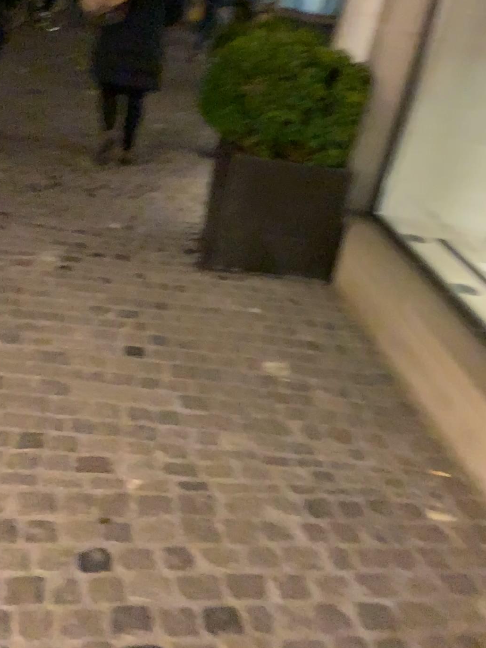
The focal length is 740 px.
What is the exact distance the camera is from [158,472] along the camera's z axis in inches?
81.8

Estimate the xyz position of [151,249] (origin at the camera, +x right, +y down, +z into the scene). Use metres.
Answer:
(-0.46, -0.38, 3.74)

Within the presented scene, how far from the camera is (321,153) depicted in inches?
136

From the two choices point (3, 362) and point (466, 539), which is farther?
point (3, 362)

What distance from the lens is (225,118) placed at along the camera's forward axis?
3492mm

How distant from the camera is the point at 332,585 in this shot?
1806 mm

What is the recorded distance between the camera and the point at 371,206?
12.9ft

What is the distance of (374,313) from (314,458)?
1.10 metres

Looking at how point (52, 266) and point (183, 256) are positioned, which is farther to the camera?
point (183, 256)

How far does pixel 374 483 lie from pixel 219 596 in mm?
714

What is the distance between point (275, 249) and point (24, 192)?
156cm

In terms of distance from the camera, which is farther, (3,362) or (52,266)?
(52,266)

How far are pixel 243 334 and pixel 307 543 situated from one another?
4.08 ft

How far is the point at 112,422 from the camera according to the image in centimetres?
226

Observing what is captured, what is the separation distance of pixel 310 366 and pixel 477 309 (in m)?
0.72

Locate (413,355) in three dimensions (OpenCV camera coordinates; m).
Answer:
(0.66, 0.12, 2.89)

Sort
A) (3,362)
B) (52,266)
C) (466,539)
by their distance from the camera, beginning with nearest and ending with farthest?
(466,539)
(3,362)
(52,266)

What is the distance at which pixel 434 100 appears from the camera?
12.3ft

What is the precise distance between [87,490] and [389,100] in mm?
2568

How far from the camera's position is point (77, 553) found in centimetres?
173

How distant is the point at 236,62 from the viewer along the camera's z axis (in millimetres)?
3440

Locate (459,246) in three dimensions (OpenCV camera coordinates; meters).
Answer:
(1.09, -0.39, 3.74)

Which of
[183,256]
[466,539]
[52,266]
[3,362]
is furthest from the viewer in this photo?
[183,256]
